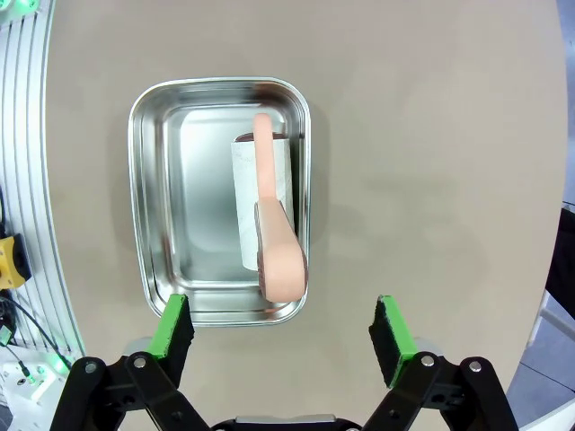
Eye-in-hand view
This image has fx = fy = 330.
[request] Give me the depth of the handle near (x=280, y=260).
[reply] 0.122 metres
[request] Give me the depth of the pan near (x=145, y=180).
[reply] 0.235 metres
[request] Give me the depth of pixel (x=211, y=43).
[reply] 0.246 metres
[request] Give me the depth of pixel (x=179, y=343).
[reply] 0.112 metres
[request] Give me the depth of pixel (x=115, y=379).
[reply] 0.084 metres
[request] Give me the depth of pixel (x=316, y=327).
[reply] 0.320 metres
